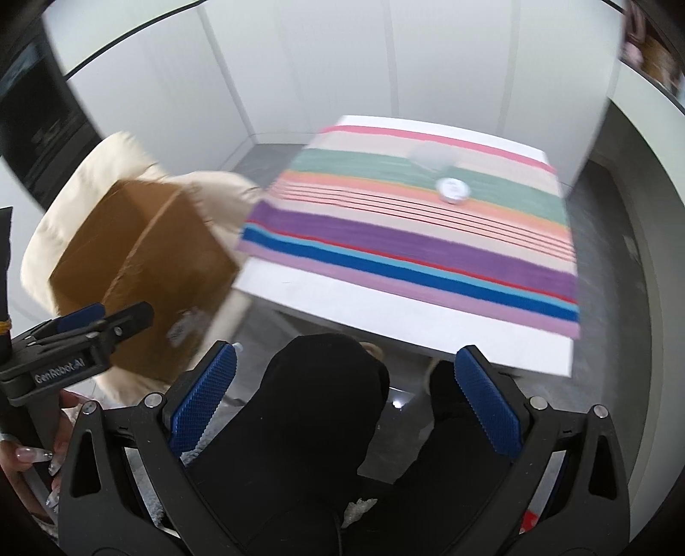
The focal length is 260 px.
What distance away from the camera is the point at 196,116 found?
39.63 inches

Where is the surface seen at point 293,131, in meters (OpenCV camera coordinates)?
(-0.272, -0.768, 1.304)

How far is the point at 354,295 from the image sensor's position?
372 mm

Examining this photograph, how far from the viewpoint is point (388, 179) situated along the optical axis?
1.566 feet

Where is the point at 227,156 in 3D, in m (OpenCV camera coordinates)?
(-0.660, -0.651, 1.316)

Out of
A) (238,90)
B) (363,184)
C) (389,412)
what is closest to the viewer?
(363,184)

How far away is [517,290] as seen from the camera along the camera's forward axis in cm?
33.1

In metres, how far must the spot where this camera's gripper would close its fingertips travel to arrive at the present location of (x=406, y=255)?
0.284

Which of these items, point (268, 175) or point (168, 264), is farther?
point (268, 175)

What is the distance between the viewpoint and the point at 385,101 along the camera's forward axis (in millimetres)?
973

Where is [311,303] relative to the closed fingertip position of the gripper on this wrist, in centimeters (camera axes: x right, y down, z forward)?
(-4.7, 1.2, 24.7)

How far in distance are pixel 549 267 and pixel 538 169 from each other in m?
0.272

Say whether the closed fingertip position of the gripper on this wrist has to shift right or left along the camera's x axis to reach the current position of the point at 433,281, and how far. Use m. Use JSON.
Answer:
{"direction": "right", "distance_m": 0.129}

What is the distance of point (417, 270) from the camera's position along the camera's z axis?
37.5cm

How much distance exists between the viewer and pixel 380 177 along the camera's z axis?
0.484m

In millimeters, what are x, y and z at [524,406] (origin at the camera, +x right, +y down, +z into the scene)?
(58, 44, 62)

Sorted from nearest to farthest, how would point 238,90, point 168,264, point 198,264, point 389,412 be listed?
point 168,264
point 198,264
point 389,412
point 238,90

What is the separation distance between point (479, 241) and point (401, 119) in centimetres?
40.2

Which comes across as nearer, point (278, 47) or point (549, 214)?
point (549, 214)

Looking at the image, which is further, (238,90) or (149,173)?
(238,90)

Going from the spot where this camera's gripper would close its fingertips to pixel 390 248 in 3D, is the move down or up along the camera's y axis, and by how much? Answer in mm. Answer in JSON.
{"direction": "up", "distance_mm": 69}

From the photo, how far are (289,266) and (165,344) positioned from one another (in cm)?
23.8

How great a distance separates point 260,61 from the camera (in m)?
0.937

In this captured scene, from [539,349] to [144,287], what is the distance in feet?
1.778

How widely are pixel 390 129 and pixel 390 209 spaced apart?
0.272 meters

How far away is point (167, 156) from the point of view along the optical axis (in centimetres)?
94.4

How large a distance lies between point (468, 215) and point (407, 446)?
2.151 ft
